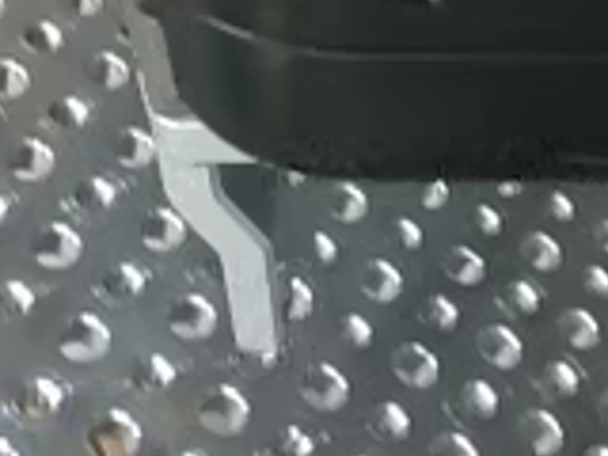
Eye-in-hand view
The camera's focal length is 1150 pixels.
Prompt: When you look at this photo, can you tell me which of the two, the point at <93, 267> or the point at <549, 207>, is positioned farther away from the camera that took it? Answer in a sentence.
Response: Comparing the point at <93, 267> with the point at <549, 207>, the object at greater depth is the point at <549, 207>.

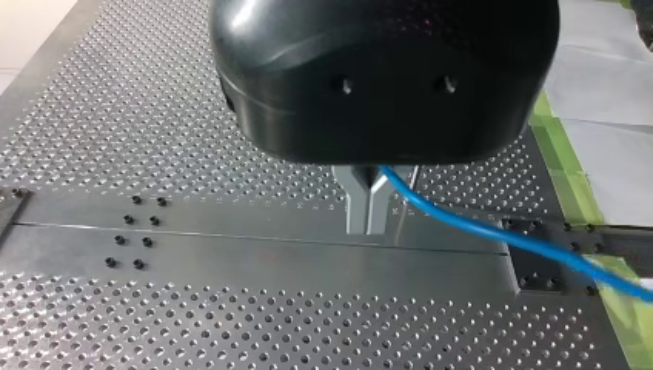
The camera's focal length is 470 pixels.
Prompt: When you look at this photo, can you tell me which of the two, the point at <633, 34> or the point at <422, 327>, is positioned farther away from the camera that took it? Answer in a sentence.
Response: Comparing the point at <633, 34> with the point at <422, 327>, the object at greater depth is the point at <633, 34>.

